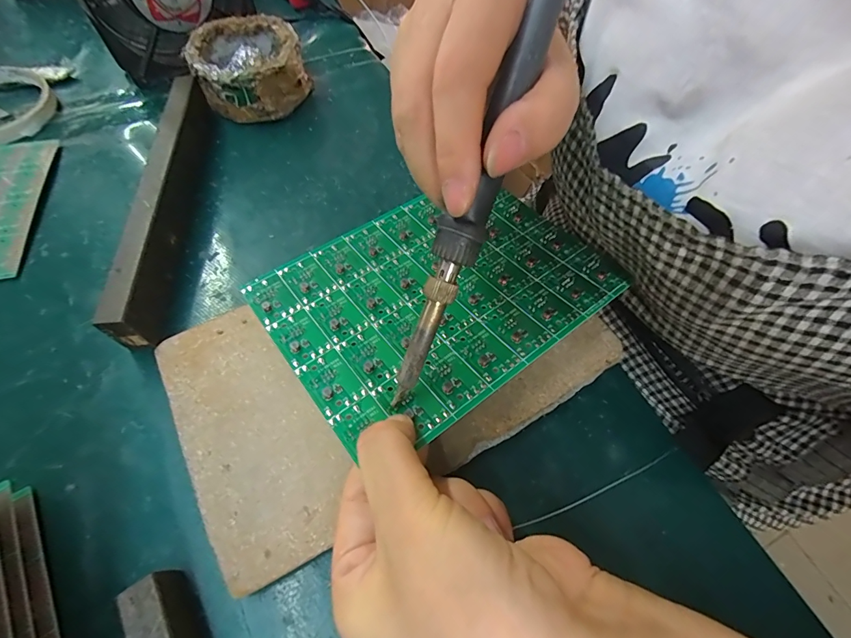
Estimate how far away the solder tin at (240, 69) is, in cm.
32.5
